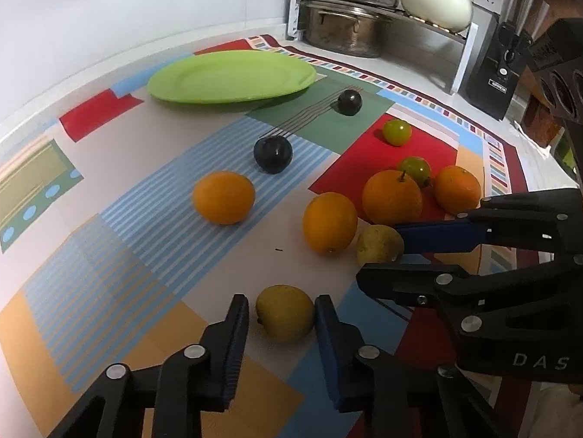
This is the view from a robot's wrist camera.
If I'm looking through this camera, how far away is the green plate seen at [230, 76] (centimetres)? about 31.0 cm
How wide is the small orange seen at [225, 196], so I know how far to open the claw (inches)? about 1.4 in
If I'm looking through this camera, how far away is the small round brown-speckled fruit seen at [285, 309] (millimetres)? about 108 mm
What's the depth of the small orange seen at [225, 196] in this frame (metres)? about 0.143 m
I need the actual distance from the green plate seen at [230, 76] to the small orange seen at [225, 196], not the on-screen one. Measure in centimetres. about 25.7 cm
